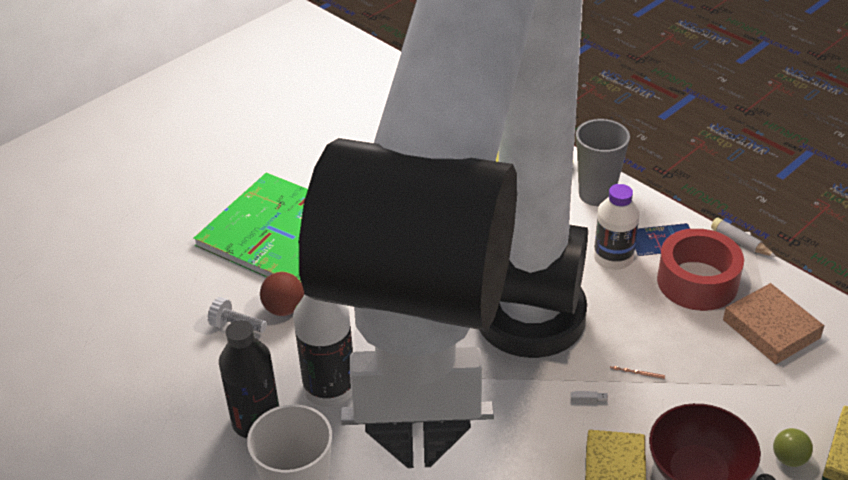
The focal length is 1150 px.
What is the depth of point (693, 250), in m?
1.530
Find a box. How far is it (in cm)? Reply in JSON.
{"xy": [773, 323], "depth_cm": 142.6}
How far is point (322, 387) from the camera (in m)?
1.353
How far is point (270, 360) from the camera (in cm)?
129.0
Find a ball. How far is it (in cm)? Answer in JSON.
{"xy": [281, 293], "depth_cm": 145.0}
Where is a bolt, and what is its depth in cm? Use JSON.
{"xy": [226, 315], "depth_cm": 145.8}
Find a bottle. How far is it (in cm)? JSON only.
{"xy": [616, 229], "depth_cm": 149.0}
